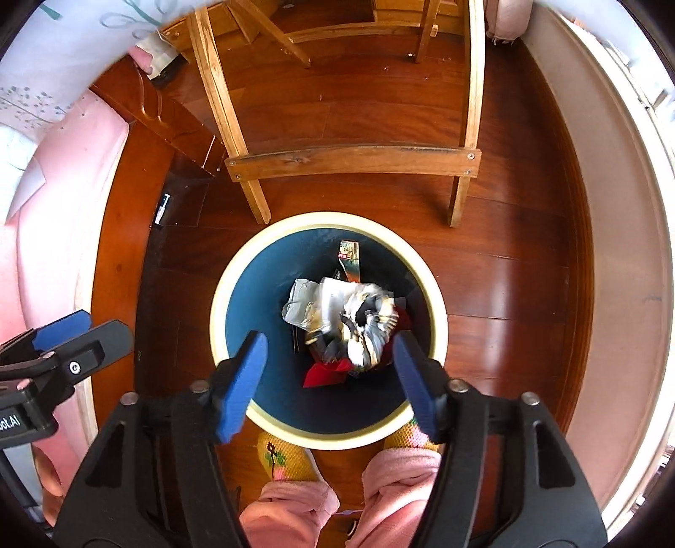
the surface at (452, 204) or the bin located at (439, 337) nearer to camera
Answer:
The bin located at (439, 337)
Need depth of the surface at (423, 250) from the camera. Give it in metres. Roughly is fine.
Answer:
Approx. 0.48 metres
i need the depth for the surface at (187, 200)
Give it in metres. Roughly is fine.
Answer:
Approx. 0.59 metres
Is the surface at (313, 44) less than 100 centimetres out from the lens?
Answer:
Yep
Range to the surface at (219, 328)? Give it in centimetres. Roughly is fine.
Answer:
Approx. 25 centimetres
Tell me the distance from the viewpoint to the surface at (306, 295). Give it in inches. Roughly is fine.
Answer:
Approx. 15 inches
